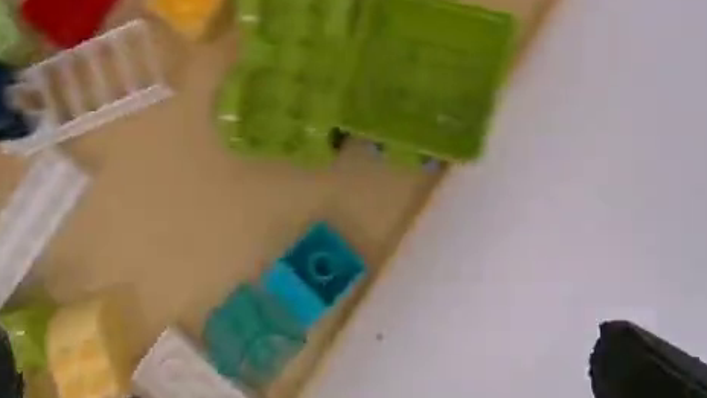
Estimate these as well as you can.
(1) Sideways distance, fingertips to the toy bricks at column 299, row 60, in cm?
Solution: left: 0.3
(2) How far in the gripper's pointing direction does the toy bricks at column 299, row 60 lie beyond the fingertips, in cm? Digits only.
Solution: 19.4
